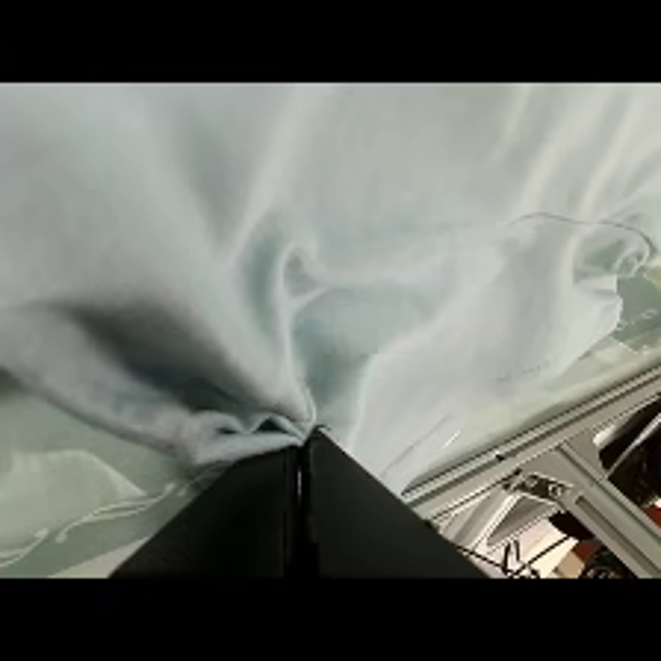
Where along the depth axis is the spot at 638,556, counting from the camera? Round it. ~35 centimeters
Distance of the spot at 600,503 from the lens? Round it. ~37 centimeters
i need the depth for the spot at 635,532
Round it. ~36 centimeters
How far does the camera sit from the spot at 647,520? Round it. ~36 centimeters
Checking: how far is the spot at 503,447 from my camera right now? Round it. ~38 centimeters
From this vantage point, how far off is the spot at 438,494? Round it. ~35 centimeters
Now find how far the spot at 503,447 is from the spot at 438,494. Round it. ~6 centimeters
